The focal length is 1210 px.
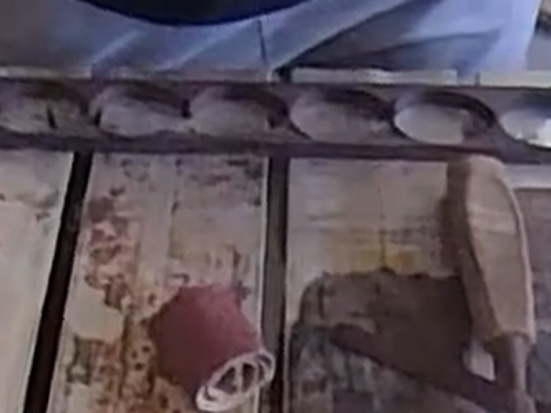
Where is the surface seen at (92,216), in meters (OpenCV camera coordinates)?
(-0.090, 0.005, 0.591)

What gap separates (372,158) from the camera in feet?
2.033

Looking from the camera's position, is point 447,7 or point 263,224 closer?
point 263,224

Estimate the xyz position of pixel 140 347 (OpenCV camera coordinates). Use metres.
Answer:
(-0.060, 0.062, 0.533)

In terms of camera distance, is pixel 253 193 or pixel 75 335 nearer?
pixel 75 335

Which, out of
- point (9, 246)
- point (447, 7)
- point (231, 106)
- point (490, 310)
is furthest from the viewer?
point (447, 7)

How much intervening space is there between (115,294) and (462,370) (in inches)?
6.29

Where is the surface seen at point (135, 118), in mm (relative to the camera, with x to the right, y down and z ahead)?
(-74, -46, 638)

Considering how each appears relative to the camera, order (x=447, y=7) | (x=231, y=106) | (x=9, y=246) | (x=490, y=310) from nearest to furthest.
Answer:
(x=490, y=310) < (x=9, y=246) < (x=231, y=106) < (x=447, y=7)

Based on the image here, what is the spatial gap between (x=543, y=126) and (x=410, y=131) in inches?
2.65

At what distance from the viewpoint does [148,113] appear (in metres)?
0.640

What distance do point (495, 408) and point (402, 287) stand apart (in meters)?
0.073

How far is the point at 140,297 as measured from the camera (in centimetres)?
55.5

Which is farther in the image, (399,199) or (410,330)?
(399,199)

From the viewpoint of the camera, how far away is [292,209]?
0.597 metres

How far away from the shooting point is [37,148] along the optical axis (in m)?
0.622

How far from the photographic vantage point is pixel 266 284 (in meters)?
0.564

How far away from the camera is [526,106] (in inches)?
24.79

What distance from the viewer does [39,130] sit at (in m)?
0.633

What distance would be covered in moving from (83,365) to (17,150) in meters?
0.148

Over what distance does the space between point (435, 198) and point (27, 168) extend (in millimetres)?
206

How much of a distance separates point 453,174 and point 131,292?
16.3cm

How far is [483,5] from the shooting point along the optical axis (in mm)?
744
